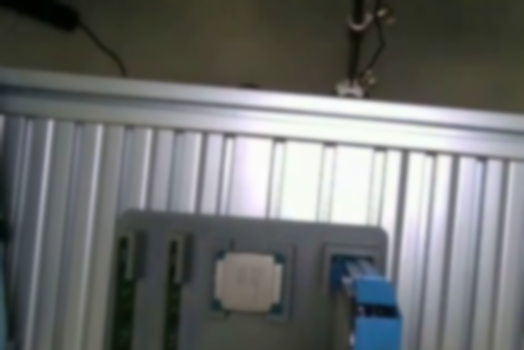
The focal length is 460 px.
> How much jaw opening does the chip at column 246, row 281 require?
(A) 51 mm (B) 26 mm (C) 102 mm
(A) 51 mm
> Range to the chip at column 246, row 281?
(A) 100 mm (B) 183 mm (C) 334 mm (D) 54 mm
(C) 334 mm
